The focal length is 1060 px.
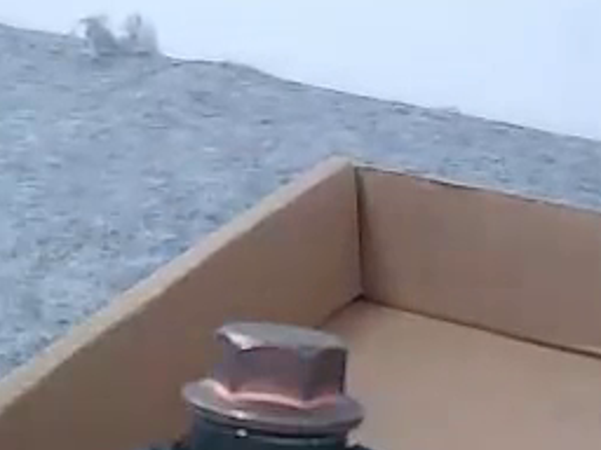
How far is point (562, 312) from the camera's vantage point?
0.368 meters

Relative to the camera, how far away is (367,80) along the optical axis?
1.896 ft

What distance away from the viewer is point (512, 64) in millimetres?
540

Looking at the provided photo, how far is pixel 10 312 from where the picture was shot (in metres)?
0.374

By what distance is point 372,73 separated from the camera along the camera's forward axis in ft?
1.887

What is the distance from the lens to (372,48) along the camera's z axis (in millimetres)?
568

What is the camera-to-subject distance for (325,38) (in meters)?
0.578

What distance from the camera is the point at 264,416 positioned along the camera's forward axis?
0.368 feet

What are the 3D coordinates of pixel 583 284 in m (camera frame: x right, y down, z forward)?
(0.095, 0.020, 0.360)

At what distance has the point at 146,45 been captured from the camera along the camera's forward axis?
0.634 meters

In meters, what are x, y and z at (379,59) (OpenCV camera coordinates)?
(0.042, -0.088, 0.570)

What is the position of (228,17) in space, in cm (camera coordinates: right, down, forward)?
(-4.0, -11.7, 59.8)
